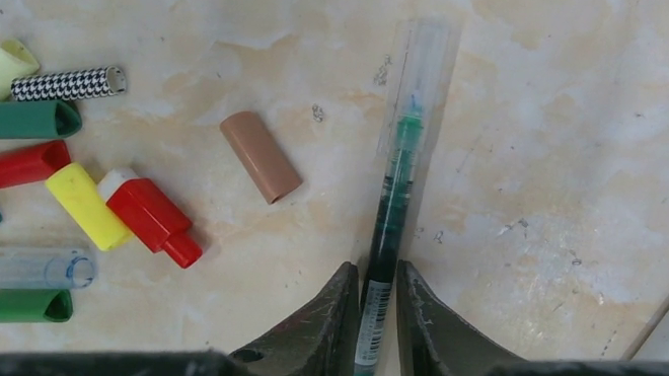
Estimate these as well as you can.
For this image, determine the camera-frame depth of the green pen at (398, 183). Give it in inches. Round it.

6 inches, roughly.

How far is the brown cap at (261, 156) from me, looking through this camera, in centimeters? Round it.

It's roughly 14 centimeters from the lens.

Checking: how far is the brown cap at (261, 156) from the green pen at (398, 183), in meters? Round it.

Around 0.05 meters, point to point.

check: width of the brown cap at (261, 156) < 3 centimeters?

yes

